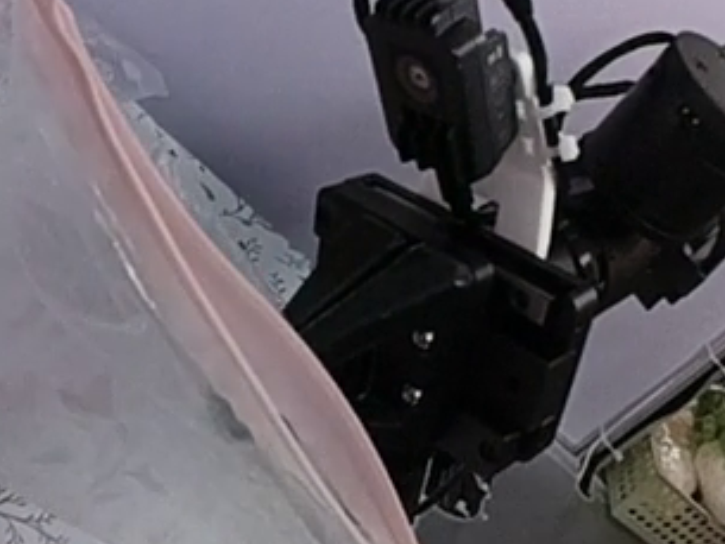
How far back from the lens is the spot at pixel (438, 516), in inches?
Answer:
26 in.
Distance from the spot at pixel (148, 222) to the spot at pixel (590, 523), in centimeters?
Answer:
79 cm.
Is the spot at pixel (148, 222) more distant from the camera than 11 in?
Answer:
No.
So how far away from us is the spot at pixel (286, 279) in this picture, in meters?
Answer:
0.76 m.
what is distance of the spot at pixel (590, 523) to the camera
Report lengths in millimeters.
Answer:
824 mm.
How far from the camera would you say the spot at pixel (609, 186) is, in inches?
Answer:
11 in.
